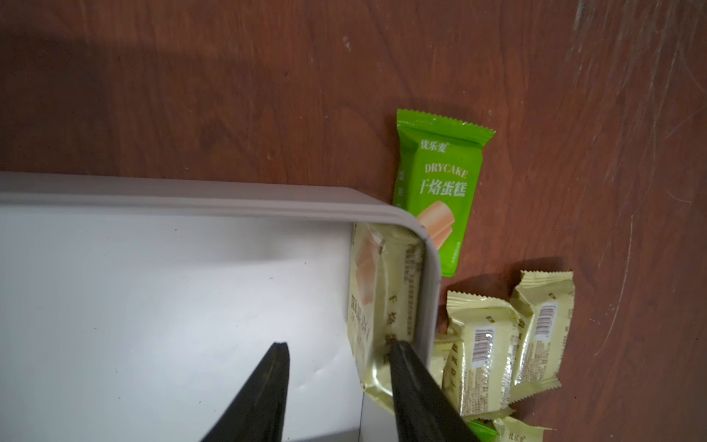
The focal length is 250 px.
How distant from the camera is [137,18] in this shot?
10.0 centimetres

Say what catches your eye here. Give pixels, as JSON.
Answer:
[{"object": "white box", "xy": [230, 190]}]

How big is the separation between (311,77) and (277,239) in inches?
3.06

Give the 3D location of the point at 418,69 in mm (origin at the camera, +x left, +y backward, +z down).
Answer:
(-40, -134, -75)

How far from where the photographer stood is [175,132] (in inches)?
4.34

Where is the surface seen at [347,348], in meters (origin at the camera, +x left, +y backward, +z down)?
(-0.002, -0.153, 0.075)

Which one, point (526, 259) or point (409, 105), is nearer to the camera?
point (409, 105)

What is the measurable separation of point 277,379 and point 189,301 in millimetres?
72

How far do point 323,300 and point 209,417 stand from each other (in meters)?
0.087

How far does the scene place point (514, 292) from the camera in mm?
172

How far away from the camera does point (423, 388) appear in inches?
2.74

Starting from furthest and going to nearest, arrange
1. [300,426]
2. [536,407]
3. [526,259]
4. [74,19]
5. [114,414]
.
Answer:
[536,407], [526,259], [300,426], [114,414], [74,19]

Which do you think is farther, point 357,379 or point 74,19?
point 357,379

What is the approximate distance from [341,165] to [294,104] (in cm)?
3.6

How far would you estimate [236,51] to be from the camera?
111 mm

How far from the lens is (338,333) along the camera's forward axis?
149 millimetres

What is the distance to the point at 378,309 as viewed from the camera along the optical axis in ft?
0.312

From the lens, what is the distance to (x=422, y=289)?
3.69 inches
